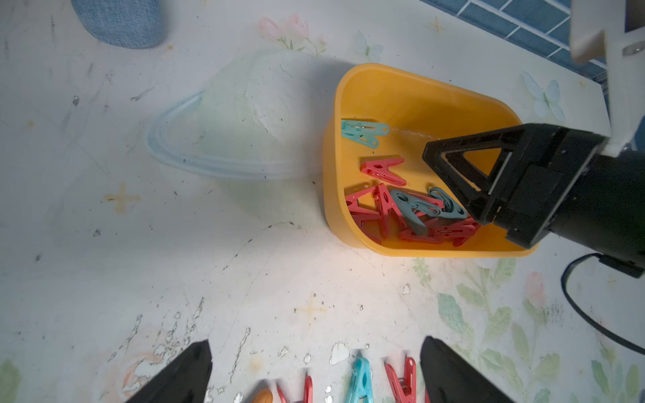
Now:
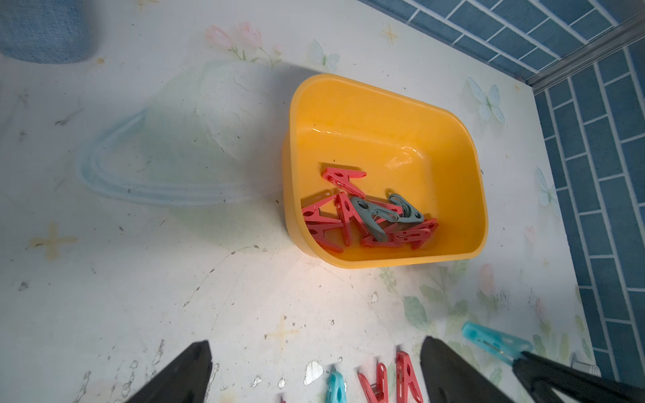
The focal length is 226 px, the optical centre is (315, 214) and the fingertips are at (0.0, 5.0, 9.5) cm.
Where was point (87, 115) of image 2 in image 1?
[156, 93]
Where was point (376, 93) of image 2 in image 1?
[421, 78]
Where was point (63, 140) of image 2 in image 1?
[135, 113]
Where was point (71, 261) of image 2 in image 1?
[134, 216]
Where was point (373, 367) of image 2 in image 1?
[401, 361]
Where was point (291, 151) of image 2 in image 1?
[335, 138]
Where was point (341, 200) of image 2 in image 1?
[380, 191]
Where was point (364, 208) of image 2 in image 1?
[403, 201]
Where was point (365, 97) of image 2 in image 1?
[410, 83]
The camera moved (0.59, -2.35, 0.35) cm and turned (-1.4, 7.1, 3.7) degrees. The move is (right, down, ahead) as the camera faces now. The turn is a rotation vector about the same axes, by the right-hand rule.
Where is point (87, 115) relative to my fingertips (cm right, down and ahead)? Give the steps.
Match in image 1: (156, 93)
Lens distortion: small, but non-square pixels can throw off triangulation
Depth ≈ 18.0 cm
Right of the camera ≈ -18.1 cm
Down from the camera ≈ -7.5 cm
From the fingertips = (right, down, depth) - fingertips = (-18.1, -7.5, 18.0) - (0.0, 5.0, 9.5) = (-18.1, -12.5, 8.5) cm
Between the fingers? no
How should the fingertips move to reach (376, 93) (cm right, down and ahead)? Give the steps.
Match in image 1: (421, 78)
Lens distortion: small, but non-square pixels can throw off triangulation
Depth ≈ 22.7 cm
Right of the camera ≈ 6.1 cm
Down from the camera ≈ -11.5 cm
From the fingertips = (right, down, depth) - fingertips = (6.1, -11.5, 22.7) - (0.0, 5.0, 9.5) = (6.1, -16.5, 13.2) cm
Between the fingers? no
